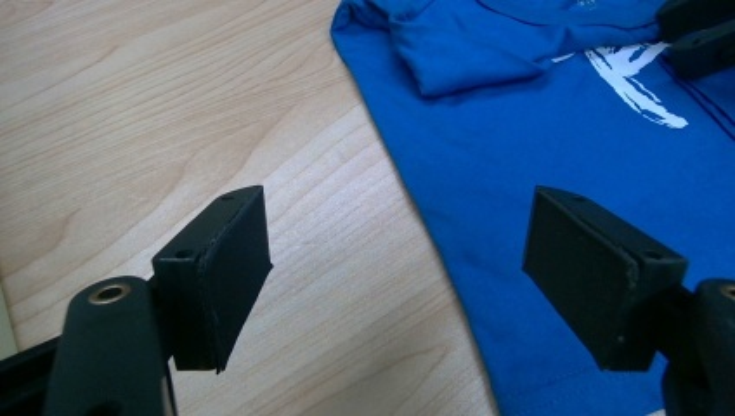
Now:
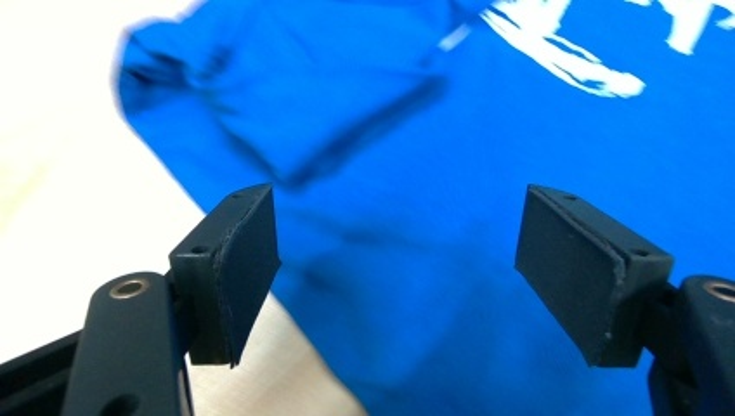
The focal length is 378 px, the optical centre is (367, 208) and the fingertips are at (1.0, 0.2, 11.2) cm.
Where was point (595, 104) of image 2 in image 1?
[650, 129]
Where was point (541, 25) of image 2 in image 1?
[626, 69]
